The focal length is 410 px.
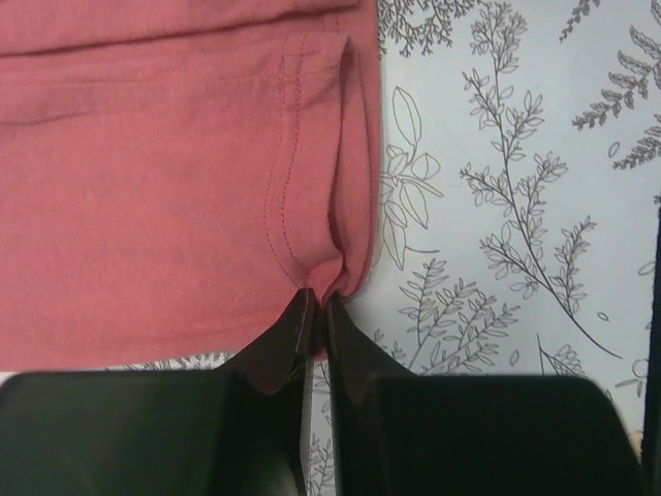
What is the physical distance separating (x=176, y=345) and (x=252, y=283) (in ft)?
0.136

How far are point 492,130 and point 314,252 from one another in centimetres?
7.4

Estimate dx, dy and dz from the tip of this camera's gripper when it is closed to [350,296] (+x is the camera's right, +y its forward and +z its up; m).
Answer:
(0.012, 0.003, 0.001)

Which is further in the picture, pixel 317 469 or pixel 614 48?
pixel 317 469

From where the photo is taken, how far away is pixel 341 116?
0.142m

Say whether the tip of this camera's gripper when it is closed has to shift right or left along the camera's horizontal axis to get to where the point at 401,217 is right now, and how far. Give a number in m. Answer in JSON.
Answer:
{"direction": "right", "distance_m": 0.030}

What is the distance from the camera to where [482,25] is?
0.442 ft

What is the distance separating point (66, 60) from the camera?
0.491ft

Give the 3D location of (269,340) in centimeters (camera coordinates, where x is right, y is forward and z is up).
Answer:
(-1.3, 9.6, -2.1)

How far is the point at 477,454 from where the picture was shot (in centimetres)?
2.9

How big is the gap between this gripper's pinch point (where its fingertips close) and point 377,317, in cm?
2.3

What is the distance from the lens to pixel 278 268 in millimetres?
149

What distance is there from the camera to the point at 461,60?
137 mm

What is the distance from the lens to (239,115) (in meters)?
0.146

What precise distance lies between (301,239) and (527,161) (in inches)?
3.25

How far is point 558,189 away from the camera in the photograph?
0.139m

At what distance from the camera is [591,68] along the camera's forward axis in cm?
13.3

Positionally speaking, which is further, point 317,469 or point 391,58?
point 317,469

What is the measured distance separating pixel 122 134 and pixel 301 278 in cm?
8.6

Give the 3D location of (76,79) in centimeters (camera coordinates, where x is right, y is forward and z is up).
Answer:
(-9.1, 14.9, 6.4)

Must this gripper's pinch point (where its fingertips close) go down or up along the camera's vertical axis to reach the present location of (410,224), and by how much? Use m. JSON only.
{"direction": "up", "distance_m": 0.028}

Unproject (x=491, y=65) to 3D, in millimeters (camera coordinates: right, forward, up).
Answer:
(57, 136, 63)

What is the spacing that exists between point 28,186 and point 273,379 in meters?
0.147

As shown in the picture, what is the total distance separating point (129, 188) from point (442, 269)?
12.1cm
